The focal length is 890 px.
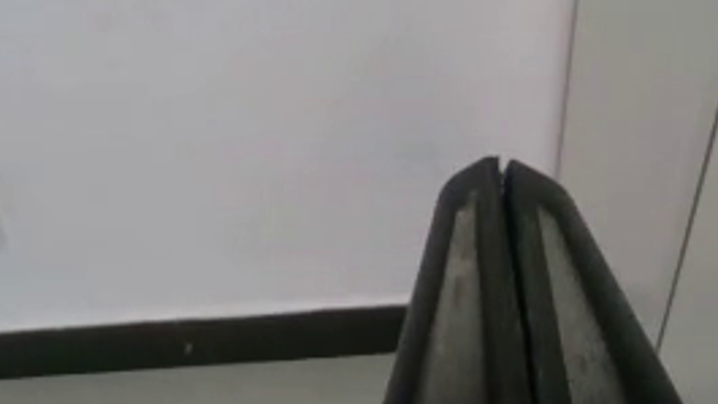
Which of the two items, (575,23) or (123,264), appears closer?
(575,23)

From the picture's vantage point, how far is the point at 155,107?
63.7cm

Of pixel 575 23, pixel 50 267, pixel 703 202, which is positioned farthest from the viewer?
pixel 50 267

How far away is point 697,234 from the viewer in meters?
0.44

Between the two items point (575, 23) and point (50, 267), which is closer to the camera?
point (575, 23)

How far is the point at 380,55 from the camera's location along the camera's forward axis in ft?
2.04

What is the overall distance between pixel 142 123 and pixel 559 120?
302mm

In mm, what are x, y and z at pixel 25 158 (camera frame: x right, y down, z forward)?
(-237, -31, 656)

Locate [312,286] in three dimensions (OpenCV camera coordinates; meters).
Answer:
(-0.037, 0.070, 0.745)

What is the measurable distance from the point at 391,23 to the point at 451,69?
0.182ft

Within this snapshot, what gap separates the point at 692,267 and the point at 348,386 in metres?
0.39

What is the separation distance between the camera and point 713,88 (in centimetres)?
39.4

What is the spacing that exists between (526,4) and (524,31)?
2.0 centimetres

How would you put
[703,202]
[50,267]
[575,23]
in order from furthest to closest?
[50,267] > [575,23] > [703,202]

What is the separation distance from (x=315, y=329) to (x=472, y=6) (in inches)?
12.38

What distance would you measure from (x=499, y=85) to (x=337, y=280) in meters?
0.22

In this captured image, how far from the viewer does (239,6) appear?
59.7 centimetres

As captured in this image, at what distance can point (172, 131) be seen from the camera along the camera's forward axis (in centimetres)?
65.0

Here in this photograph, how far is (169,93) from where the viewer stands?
63.2 cm

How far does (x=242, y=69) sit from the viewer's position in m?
0.62

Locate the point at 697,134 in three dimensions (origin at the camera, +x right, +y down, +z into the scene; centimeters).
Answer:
(16.2, -3.2, 41.3)

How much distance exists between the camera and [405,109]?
2.124 ft
